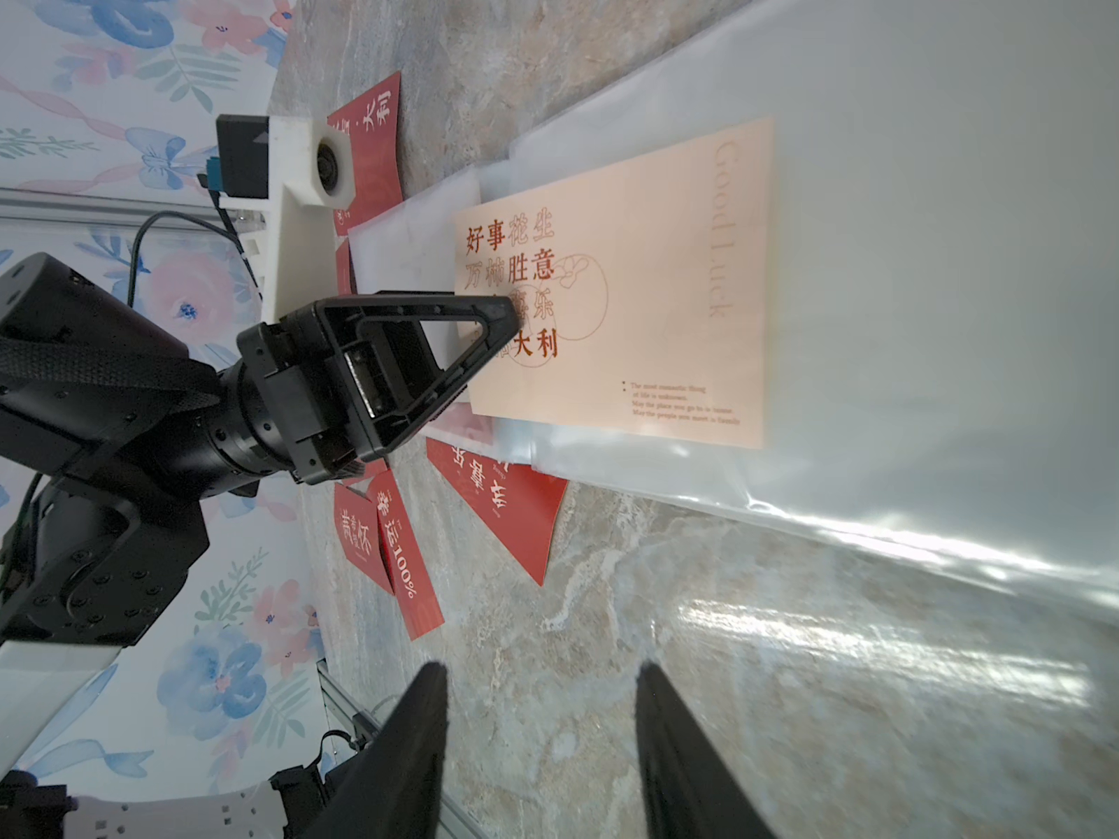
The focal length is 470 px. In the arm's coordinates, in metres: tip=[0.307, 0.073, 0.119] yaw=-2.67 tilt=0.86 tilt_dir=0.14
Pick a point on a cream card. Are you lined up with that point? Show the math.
Cream card: at (622, 254)
Where the gripper would land, going straight down: (783, 526)
Gap right in the picture ~ -0.059 m
Gap up in the picture ~ 0.089 m
Picture right, in the arm's axes = (cos(yaw), sin(yaw)) = (cos(-2.67), sin(-2.67)) = (-0.891, -0.454)
Picture up, in the arm's axes = (-sin(yaw), cos(yaw)) = (0.454, -0.891)
Move = gap right * picture right + gap up * picture up = -0.059 * (-0.891, -0.454) + 0.089 * (0.454, -0.891) = (0.093, -0.053) m
Target = tip + move = (0.307, 0.073) + (0.093, -0.053) = (0.400, 0.020) m
Length of the move = sqrt(0.093**2 + (-0.053)**2) = 0.107 m
Lined up (within 0.02 m)? 0.107 >= 0.02, so no
